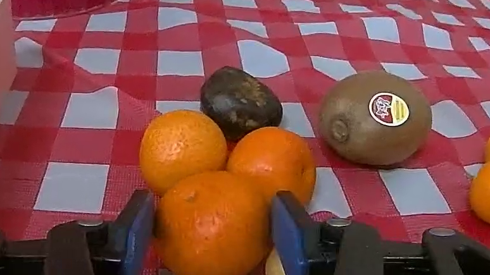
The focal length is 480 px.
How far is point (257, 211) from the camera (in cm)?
15.3
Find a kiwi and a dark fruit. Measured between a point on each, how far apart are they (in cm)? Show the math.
Kiwi: pixel (373, 118), depth ≈ 21.0 cm
Dark fruit: pixel (237, 100), depth ≈ 23.4 cm
Offset across the image ≈ 6.3 cm
Depth offset = 23.4 − 21.0 = 2.4 cm
Straight-line distance = √(offset across the image² + depth offset²) = √(6.3² + 2.4²) = 6.7 cm
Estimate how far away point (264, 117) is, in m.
0.235
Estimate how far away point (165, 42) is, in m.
0.336
